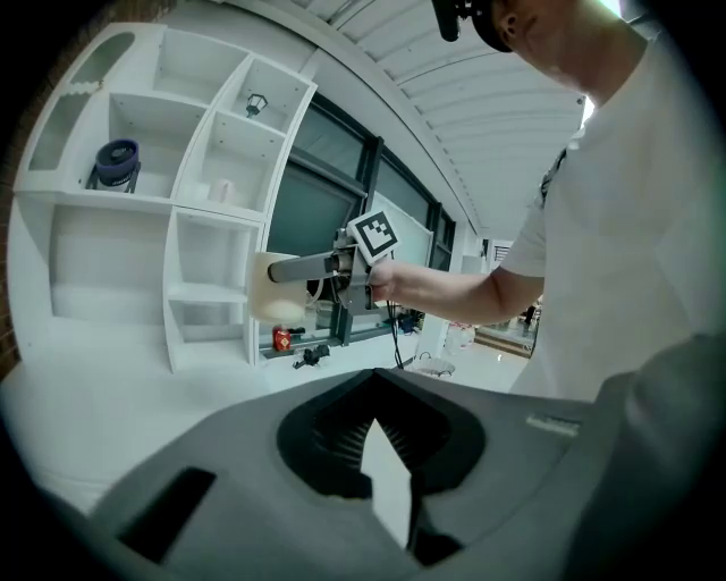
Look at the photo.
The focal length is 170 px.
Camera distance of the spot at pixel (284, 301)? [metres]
0.215 metres.
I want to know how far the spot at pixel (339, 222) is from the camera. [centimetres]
153.6 centimetres.
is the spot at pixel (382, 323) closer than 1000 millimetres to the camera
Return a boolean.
False
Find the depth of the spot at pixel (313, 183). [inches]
48.7 inches.
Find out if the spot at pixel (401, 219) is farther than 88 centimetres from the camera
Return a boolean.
True
